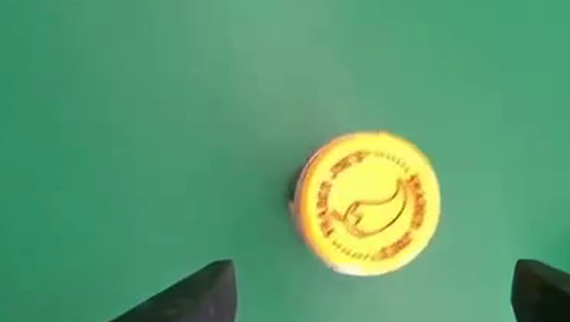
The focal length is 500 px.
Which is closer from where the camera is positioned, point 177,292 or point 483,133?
point 177,292

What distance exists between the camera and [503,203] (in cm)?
27.6

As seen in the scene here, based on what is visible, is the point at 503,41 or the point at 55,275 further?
the point at 503,41

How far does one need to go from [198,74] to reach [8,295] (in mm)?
150

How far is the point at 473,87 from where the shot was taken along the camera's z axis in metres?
0.280

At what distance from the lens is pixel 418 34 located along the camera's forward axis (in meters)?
0.281

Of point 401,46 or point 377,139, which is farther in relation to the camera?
point 401,46

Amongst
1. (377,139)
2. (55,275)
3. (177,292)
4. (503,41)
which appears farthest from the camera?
(503,41)

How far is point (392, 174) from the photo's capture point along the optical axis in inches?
6.50

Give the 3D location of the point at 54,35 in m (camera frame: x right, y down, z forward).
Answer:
(-0.118, -0.063, 0.271)

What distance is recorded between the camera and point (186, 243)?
0.266 m

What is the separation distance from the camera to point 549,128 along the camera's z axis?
28.1 centimetres

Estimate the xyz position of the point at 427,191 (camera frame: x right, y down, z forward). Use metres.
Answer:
(0.049, 0.010, 0.167)

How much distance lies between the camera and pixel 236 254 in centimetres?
26.7

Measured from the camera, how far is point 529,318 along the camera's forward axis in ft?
0.320

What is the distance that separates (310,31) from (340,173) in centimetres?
13.7

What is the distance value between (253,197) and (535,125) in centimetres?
16.8

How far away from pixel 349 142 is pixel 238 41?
13.4cm

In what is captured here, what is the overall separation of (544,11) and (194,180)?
224 mm

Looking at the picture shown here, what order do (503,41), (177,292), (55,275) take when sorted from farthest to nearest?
1. (503,41)
2. (55,275)
3. (177,292)

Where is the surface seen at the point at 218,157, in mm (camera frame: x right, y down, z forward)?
(-35, -1, 270)

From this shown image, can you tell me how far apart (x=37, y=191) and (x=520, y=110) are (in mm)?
268

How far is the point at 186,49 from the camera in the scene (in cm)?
27.3
